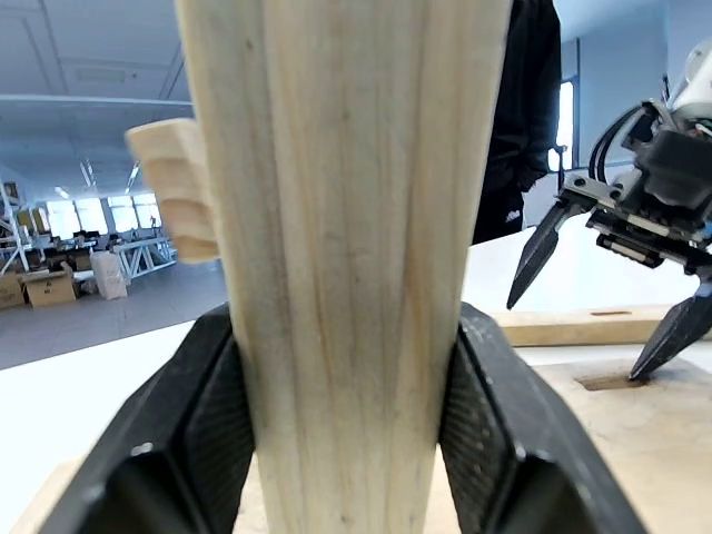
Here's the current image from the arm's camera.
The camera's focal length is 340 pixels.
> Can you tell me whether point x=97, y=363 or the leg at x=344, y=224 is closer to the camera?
The leg at x=344, y=224
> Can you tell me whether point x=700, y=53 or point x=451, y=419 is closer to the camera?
Point x=451, y=419
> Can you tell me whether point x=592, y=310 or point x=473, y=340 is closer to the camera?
Point x=473, y=340
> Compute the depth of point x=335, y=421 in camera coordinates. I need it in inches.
About 2.9 in
